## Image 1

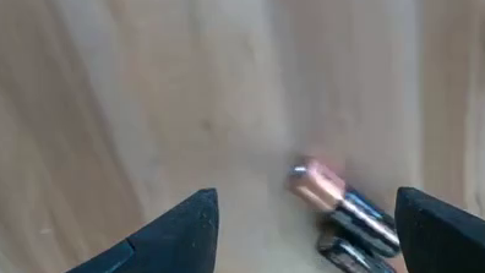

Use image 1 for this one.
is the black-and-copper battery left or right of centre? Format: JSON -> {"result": "right"}
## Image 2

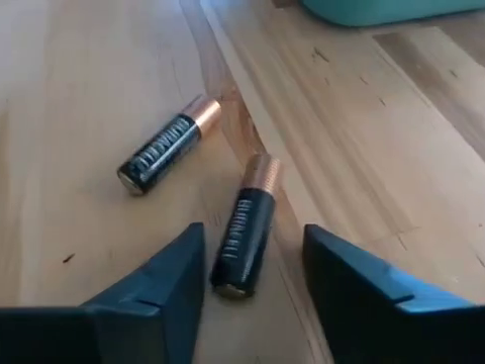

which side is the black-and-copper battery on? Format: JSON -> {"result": "left"}
